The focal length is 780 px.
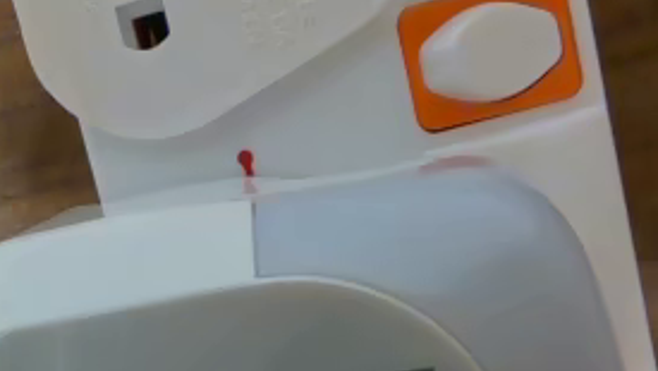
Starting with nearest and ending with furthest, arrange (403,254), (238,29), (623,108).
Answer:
(403,254) → (238,29) → (623,108)

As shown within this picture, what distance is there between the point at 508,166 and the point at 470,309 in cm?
3.6

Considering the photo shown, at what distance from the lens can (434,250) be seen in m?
0.071

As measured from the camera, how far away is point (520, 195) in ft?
0.247

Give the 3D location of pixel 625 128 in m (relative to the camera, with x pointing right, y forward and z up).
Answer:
(0.042, 0.125, 0.008)

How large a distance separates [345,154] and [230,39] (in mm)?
20

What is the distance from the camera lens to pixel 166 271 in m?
0.071

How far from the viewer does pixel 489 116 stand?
0.100 m

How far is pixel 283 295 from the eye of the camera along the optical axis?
0.068m

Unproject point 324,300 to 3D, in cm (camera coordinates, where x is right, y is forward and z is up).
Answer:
(-0.1, 6.8, -1.0)

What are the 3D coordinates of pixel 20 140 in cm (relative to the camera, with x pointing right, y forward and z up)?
(-5.3, 12.7, 0.8)

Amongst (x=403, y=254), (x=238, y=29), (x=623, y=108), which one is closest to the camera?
(x=403, y=254)

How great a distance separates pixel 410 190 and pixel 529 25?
0.036m

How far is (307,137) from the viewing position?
99 mm

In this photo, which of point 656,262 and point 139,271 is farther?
point 656,262

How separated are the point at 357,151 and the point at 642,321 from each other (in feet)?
0.143

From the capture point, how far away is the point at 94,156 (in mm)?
100

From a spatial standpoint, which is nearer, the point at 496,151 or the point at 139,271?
the point at 139,271

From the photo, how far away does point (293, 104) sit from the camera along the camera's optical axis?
9.7 centimetres

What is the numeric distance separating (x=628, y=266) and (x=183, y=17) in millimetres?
64

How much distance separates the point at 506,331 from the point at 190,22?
0.052m

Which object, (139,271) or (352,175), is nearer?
(139,271)

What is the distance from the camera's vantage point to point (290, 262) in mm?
70
